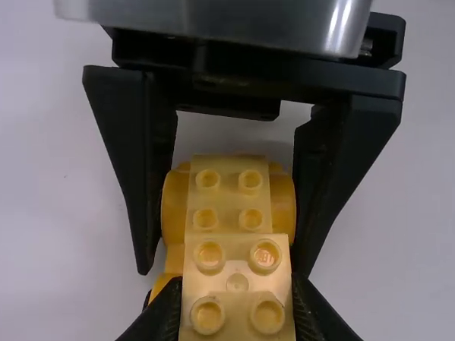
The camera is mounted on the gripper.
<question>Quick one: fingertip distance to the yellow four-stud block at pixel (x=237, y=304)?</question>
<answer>0.4 inches.</answer>
